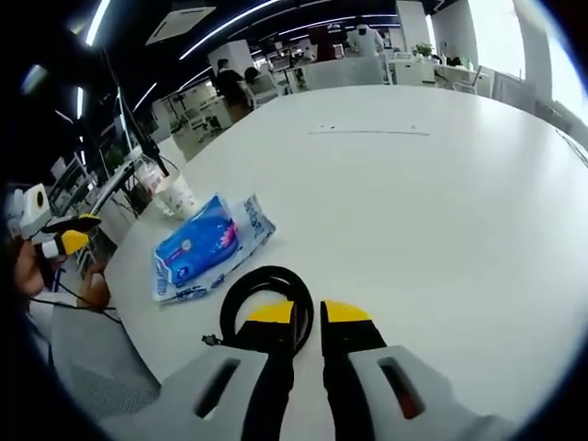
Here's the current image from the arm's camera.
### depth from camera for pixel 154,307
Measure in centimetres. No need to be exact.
roughly 21 cm

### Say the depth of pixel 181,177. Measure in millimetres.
roughly 305 mm

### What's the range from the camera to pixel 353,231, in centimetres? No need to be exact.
roughly 22 cm

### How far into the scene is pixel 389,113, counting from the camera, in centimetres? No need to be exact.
roughly 45 cm

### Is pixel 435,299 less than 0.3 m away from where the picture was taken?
yes

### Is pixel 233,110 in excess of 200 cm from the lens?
yes

